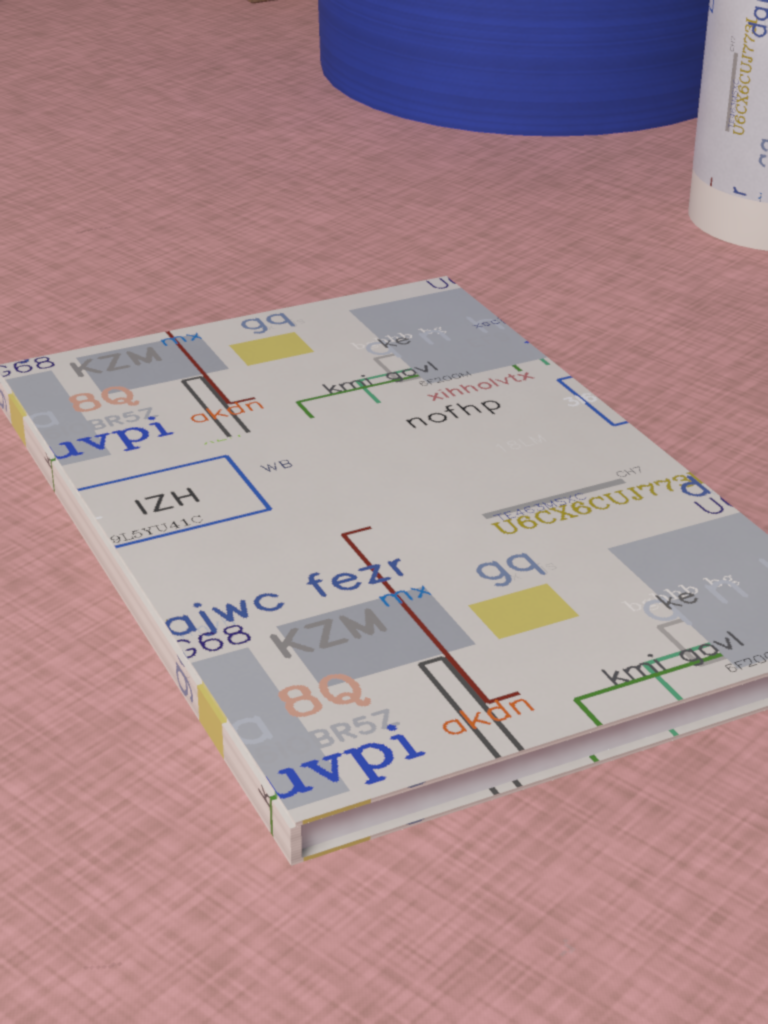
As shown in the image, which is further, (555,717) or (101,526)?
(101,526)

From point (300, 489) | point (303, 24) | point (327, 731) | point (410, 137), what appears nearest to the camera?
point (327, 731)

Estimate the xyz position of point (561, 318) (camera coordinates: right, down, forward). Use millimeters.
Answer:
(49, -54, 491)

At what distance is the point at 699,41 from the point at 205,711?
1.230 ft

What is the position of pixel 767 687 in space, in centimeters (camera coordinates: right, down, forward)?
(7.4, 3.4, 34.3)

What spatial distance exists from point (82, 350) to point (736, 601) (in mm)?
185

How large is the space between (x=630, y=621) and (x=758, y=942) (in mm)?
79

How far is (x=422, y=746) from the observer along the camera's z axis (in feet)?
1.042

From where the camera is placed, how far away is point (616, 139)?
613mm

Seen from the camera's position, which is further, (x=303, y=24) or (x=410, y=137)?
(x=303, y=24)

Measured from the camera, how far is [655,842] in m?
0.311

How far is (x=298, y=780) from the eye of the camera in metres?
0.310

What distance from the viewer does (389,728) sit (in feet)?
1.057

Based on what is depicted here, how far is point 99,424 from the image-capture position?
0.418 metres

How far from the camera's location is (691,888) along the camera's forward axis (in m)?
0.301

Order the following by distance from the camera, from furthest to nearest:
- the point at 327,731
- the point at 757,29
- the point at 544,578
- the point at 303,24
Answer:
1. the point at 303,24
2. the point at 757,29
3. the point at 544,578
4. the point at 327,731

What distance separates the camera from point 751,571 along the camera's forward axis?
1.203ft

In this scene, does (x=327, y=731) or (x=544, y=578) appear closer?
(x=327, y=731)

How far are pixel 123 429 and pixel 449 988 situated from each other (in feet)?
0.590

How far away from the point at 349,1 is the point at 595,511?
307mm

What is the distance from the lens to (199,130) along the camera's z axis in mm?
618

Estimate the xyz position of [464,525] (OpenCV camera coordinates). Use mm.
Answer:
(17, 3, 381)
